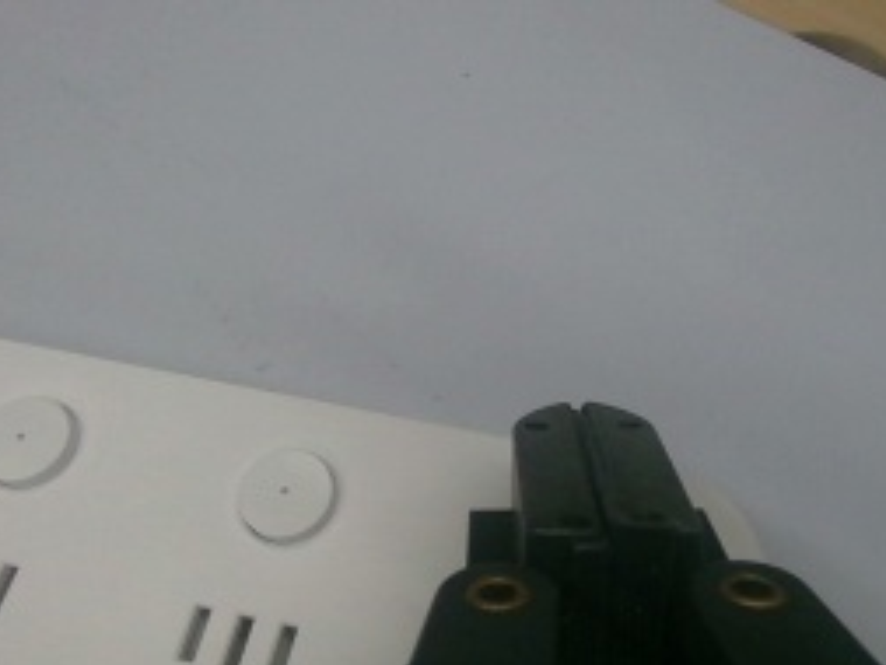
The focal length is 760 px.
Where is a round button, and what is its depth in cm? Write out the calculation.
Pixel: (285, 498)
Opposite edges: (239, 497), (334, 497)
Size in the image = 334 - 239 = 95 px
Physical size ~ 1.4 cm
Distance = focal length * physical size / size in the image = 760 * 1.4 / 95 = 11.2 cm
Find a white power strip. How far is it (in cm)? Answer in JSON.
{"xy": [82, 547], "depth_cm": 10.9}
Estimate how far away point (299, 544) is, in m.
0.110
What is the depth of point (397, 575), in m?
0.108
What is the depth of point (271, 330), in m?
0.162
